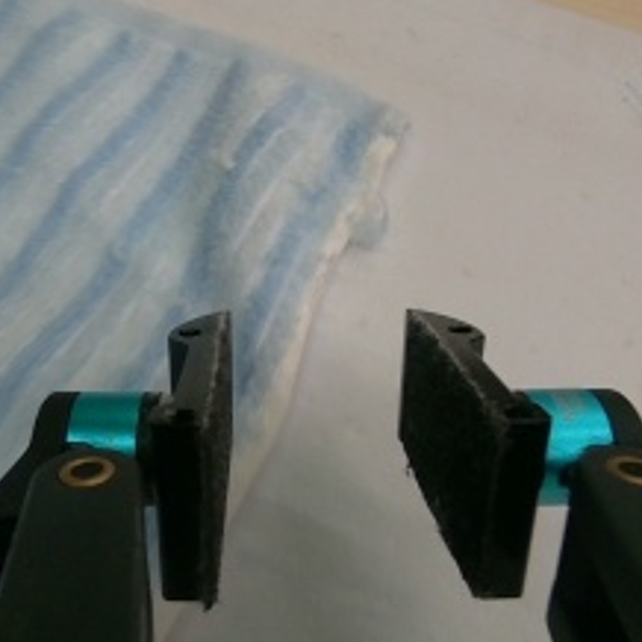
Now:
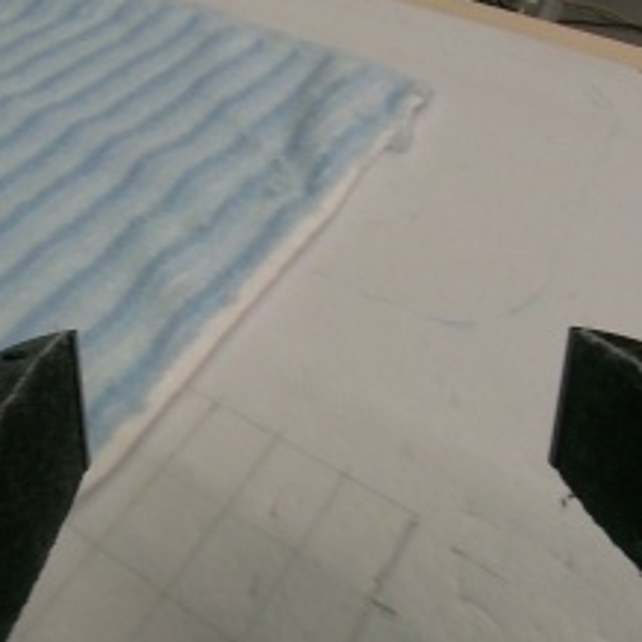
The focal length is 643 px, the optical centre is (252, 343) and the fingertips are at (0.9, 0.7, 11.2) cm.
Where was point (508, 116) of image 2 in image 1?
[524, 160]
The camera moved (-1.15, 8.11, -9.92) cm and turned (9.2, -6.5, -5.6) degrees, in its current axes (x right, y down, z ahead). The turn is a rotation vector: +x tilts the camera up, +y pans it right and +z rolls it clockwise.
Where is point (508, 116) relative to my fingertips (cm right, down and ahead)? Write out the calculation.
In image 1: (524, 160)
Lens distortion: small
Without the rotation = (524, 160) rotated by (-9.2, 6.5, 5.6) degrees = (617, 292)
Parallax in y = 292 − 116 = 176 px
Pixels from centre = 292 − 343 = -51 px
Depth = (focal length × move down − pixels from centre × move ahead) ÷ parallax = (643 × 8.11 − (-51) × (-9.92)) ÷ 176 = (5214.73 − 505.92) ÷ 176 = 4708.81 ÷ 176 = 26.8 cm
Right of the camera = (x − centre x) × depth ÷ focal length = (508 − 252) × 26.8 ÷ 643 = 10.7 cm
Down from the camera = (y − centre y) × depth ÷ focal length = (116 − 343) × 26.8 ÷ 643 = -9.5 cm
Offset = (right, down, depth) − fingertips = (10.7, -9.5, 26.8) − (0.9, 0.7, 11.2) = (9.8, -10.2, 15.6) cm
Between the fingers? no
